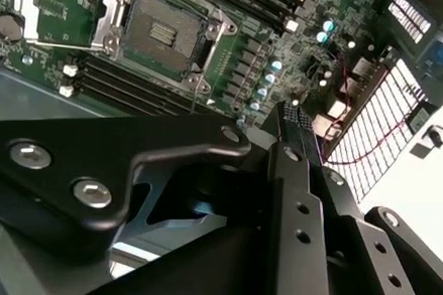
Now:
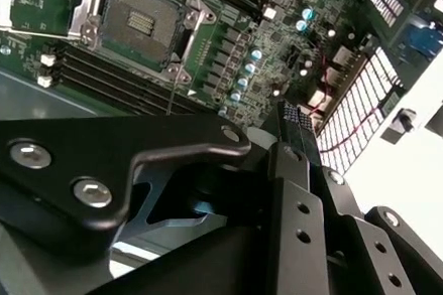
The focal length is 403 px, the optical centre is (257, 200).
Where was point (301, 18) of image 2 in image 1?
[321, 30]
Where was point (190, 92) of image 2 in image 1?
[209, 101]
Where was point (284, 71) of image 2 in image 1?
[303, 82]
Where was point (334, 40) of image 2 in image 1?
[353, 51]
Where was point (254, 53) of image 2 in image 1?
[274, 64]
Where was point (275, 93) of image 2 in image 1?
[295, 102]
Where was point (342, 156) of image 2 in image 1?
[366, 170]
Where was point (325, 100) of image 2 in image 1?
[346, 111]
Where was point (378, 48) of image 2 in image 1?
[399, 61]
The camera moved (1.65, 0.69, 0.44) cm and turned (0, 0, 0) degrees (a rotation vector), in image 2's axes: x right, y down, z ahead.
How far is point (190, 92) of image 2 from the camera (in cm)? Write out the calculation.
Same point in image 1: (209, 101)
Lens distortion: small
Corrected for the turn = (209, 101) rotated by (0, 0, 0) degrees = (209, 101)
Disparity in x = 209 - 190 = 19 px
Pixels from centre = 209 - 257 = -48 px
Depth = (focal length * move right - pixels from centre * move ahead) / disparity = (403 * 1.65 - (-48) * 0.44) / 19 = (664.95 - (-21.12)) / 19 = 686.07 / 19 = 36.1 cm
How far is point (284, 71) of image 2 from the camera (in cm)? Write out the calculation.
Same point in image 1: (303, 82)
Lens distortion: small
Corrected for the turn = (303, 82) rotated by (0, 0, 0) degrees = (303, 82)
Disparity in x = 303 - 284 = 19 px
Pixels from centre = 303 - 257 = 46 px
Depth = (focal length * move right - pixels from centre * move ahead) / disparity = (403 * 1.65 - 46 * 0.44) / 19 = (664.95 - 20.24) / 19 = 644.71 / 19 = 33.9 cm
